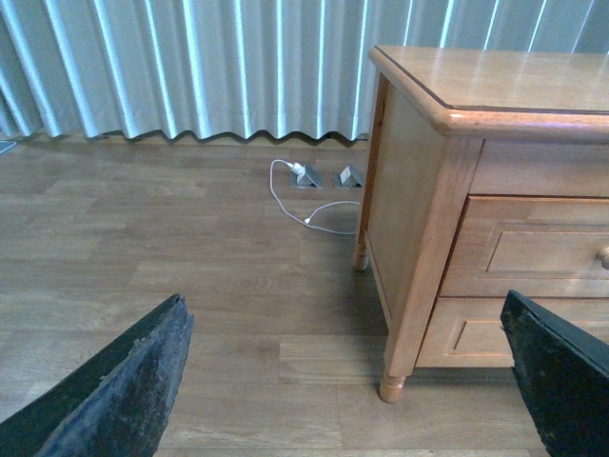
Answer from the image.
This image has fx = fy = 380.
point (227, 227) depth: 112.8 cm
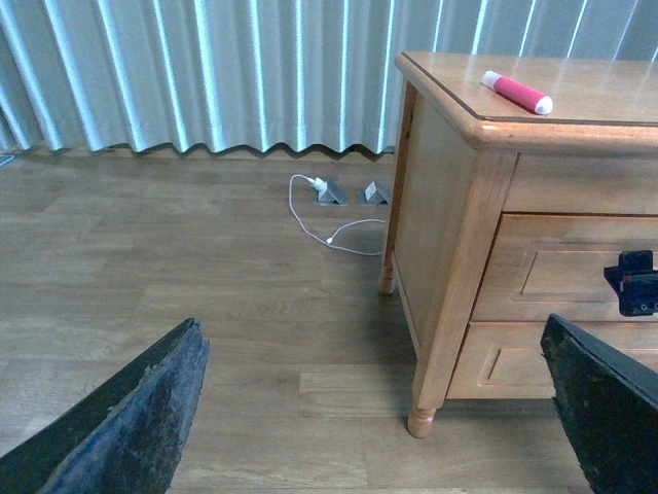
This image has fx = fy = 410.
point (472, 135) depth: 35.9 cm
